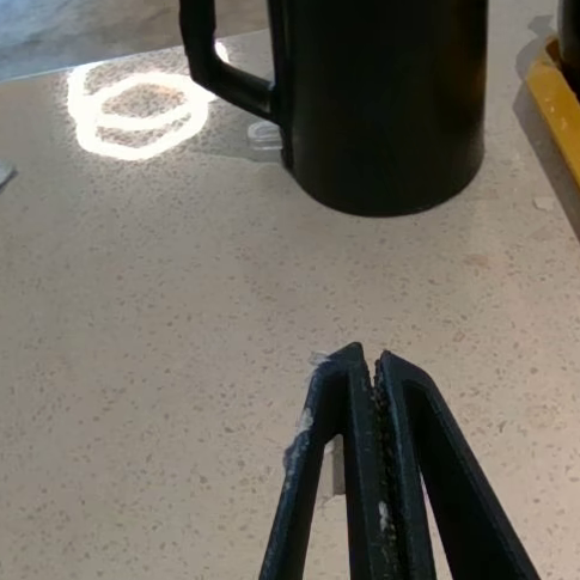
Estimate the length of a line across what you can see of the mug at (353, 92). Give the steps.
True size ~ 17.6 cm
Opposite edges: (212, 92), (483, 92)
Apparent size = 483 - 212 = 271 px
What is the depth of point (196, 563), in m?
0.400
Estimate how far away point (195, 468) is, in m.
0.431
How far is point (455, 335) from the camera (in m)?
0.458
